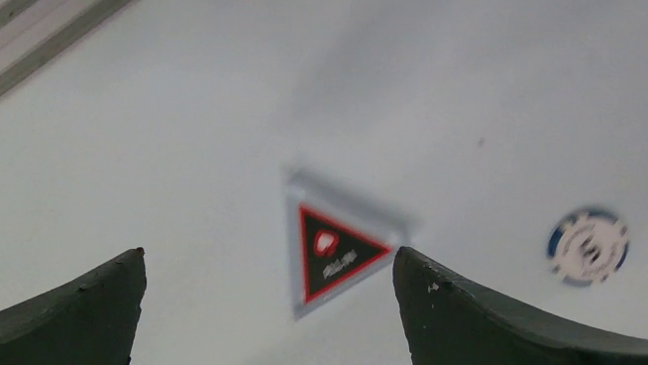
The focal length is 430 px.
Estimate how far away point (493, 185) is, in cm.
21.3
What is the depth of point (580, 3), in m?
0.194
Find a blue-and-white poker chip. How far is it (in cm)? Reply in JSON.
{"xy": [588, 241], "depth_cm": 21.8}
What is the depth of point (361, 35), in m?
0.197
